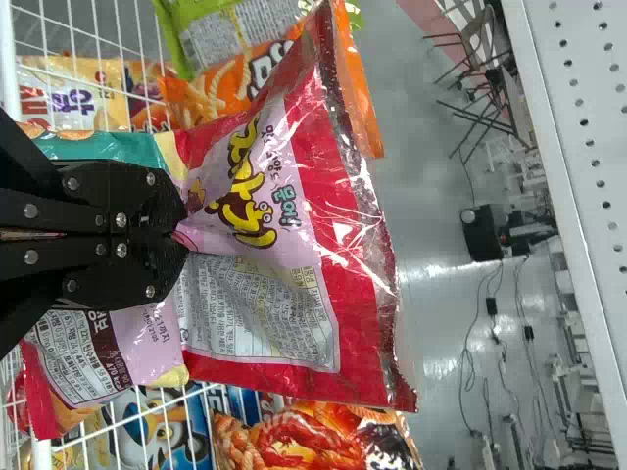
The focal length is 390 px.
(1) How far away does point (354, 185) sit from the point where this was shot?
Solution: 15.6 cm or so.
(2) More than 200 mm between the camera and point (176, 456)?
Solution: Yes.
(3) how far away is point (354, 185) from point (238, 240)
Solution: Approximately 5.2 cm.
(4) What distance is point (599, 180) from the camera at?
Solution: It's about 27.9 cm away.
